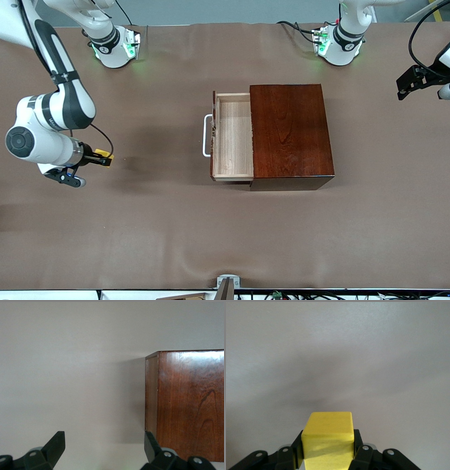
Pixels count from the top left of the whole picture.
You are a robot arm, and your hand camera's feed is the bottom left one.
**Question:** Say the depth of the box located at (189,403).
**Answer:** 40.0 centimetres.

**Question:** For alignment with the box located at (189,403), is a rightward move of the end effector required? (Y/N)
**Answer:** Y.

